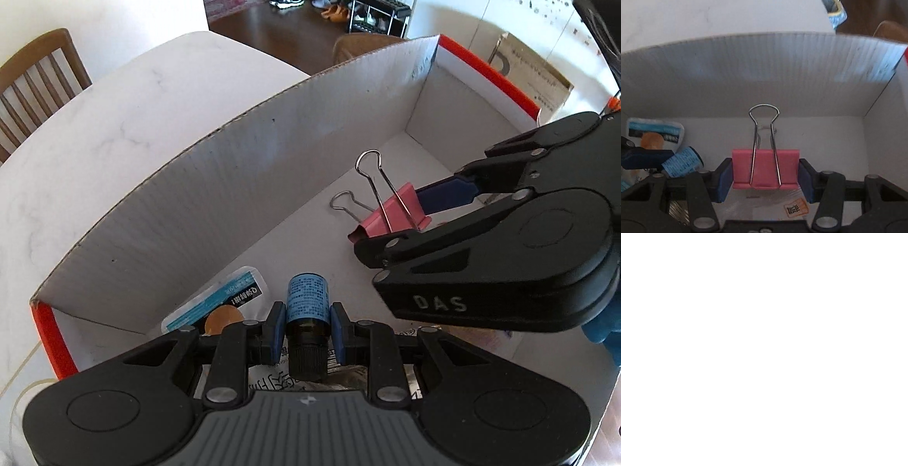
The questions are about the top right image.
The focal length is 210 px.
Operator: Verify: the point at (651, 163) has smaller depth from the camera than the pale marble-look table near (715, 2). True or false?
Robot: True
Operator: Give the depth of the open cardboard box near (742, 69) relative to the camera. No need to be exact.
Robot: 14 cm
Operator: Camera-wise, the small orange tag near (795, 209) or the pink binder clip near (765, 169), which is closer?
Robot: The pink binder clip
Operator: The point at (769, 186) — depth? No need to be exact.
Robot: 13 cm
